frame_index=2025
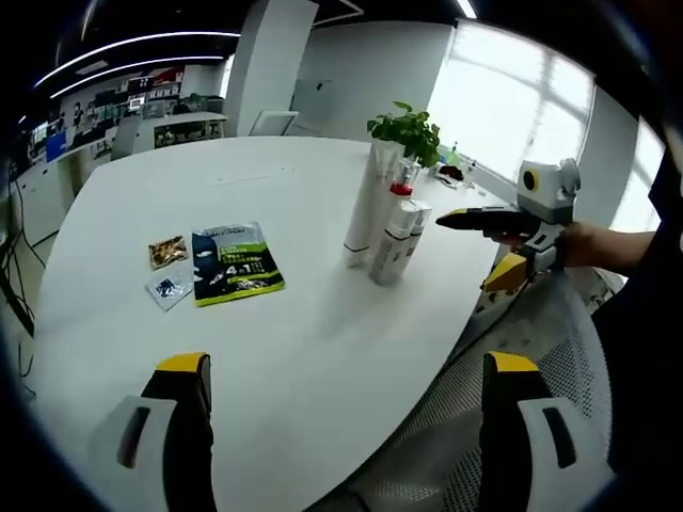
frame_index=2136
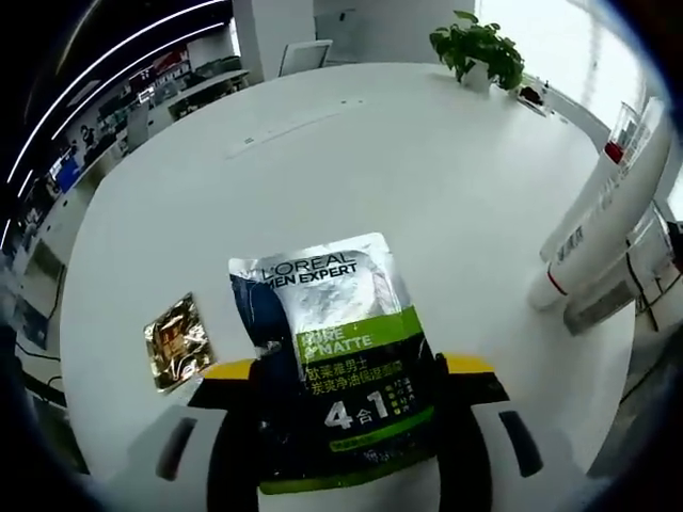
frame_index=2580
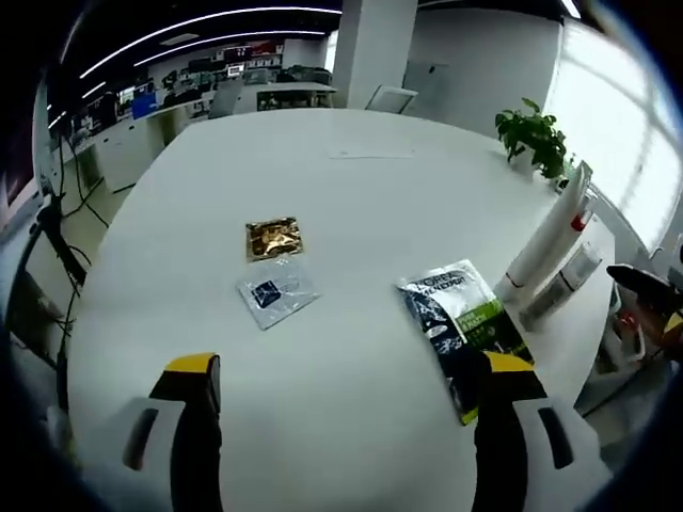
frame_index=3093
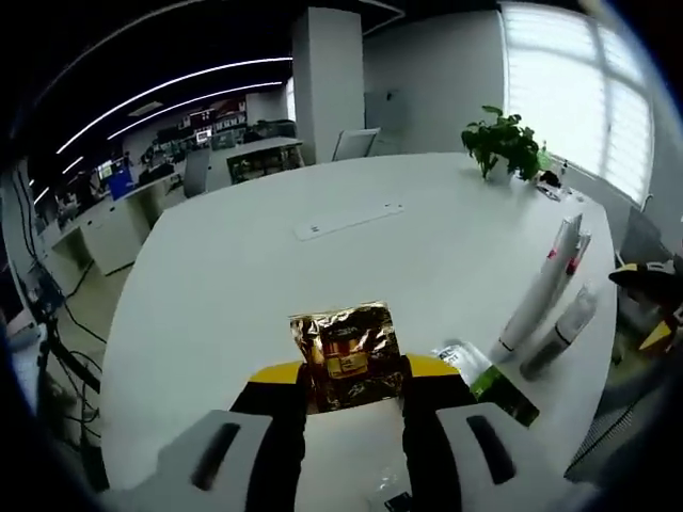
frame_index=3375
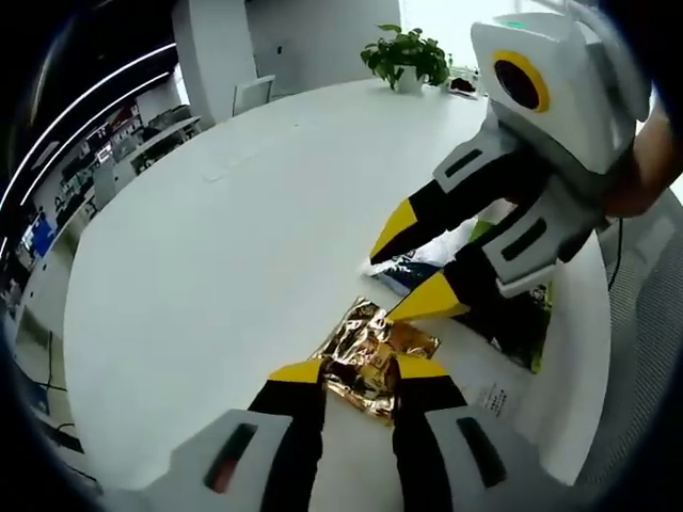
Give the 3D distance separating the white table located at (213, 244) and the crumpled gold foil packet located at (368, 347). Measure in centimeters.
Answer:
18.9
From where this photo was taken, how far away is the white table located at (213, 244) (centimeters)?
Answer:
21.3
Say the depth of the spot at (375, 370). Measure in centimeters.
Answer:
12.3
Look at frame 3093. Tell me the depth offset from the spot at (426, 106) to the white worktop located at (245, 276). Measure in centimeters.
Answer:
-197.4
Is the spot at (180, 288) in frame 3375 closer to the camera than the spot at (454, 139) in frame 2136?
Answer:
yep
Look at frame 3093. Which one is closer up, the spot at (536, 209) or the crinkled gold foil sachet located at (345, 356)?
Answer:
crinkled gold foil sachet located at (345, 356)
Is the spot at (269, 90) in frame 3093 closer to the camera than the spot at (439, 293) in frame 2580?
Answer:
nope
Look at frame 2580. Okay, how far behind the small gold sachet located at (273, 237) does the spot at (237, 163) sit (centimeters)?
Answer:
13.5
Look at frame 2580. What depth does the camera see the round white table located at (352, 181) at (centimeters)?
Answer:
37.0
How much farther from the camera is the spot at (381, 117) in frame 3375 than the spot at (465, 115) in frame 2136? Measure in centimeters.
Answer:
10.5
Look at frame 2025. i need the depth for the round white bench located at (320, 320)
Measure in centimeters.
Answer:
25.6
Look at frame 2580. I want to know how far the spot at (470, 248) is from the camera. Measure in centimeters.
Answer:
28.7
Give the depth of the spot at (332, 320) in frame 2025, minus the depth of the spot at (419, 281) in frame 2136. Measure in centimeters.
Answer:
10.9
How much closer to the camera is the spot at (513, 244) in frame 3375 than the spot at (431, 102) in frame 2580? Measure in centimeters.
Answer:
248.0
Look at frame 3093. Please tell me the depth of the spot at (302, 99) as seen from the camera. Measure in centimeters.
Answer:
236.8
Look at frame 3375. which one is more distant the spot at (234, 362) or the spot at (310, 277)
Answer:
spot at (310, 277)
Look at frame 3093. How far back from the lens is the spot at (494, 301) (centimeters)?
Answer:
28.5
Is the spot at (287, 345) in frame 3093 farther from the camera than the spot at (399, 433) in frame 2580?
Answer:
yep
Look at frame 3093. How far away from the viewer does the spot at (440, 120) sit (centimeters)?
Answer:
228.1
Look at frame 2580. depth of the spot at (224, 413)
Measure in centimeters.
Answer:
12.1
